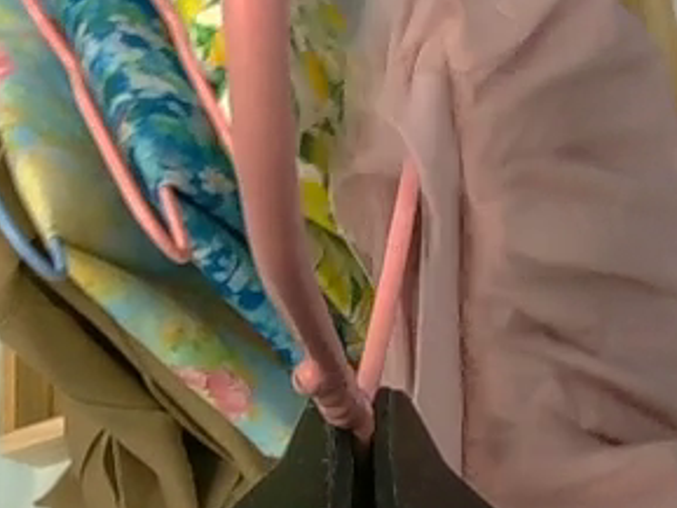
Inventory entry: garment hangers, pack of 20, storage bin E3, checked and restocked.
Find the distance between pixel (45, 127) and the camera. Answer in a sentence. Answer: I'd say 36.5 cm.
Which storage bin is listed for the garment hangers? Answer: Bin E3
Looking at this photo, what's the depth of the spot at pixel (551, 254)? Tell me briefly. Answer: 23.0 cm or so.
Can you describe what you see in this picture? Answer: Your dark gripper is at a pink hanger in front of hanging fabrics, some with colourful floral patterns and others plain pink or olive brown.
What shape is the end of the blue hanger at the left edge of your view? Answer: It is curved into a hook-like bend.
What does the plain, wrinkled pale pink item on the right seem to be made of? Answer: It seems to be made of soft, thin fabric.
